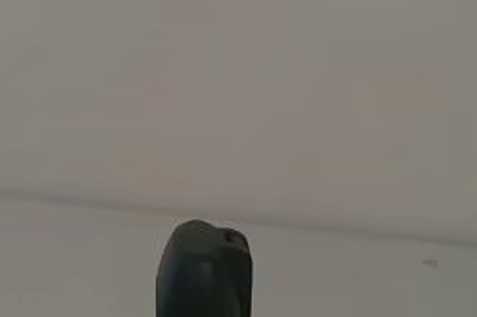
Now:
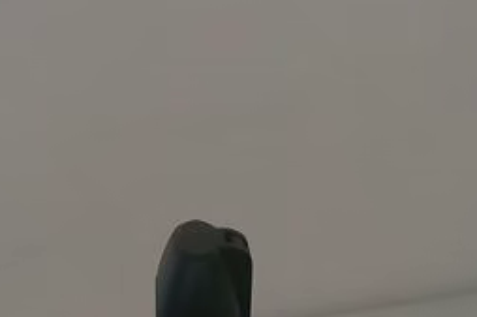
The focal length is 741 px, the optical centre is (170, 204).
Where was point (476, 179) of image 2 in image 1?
[368, 124]
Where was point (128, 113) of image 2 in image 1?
out of view
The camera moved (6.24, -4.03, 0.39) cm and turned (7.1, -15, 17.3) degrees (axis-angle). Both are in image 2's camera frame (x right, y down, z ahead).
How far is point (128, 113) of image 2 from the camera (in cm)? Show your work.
In image 1: out of view, so can't triangulate
Depth by eye ≈ 52.8 cm
